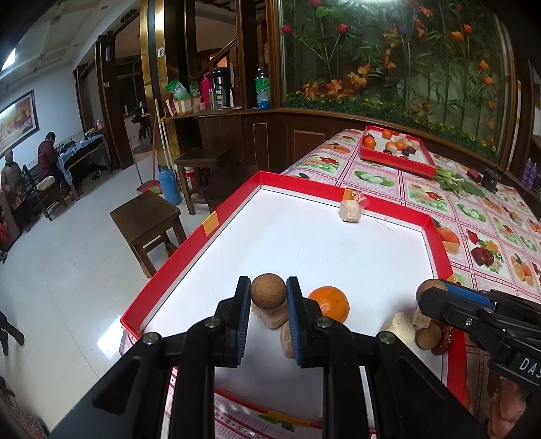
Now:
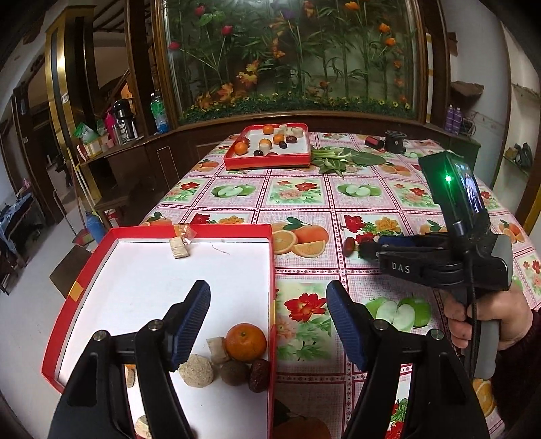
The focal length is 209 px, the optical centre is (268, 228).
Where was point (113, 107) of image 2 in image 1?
[212, 72]
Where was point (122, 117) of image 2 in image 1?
[220, 84]
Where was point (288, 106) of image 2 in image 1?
[390, 118]
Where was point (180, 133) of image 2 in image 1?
[280, 114]
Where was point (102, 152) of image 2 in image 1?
[192, 111]
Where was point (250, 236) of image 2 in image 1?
[410, 221]
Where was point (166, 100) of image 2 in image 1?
[272, 79]
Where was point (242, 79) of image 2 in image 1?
[352, 79]
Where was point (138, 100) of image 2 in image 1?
[243, 72]
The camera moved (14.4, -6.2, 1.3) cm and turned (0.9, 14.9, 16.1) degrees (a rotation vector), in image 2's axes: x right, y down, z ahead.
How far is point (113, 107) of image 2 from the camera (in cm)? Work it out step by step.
Same point in image 1: (212, 72)
Lens distortion: too large to triangulate
Depth ≈ 116.3 cm
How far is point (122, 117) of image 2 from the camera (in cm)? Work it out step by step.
Same point in image 1: (220, 84)
Lens distortion: too large to triangulate
Depth ≈ 123.4 cm
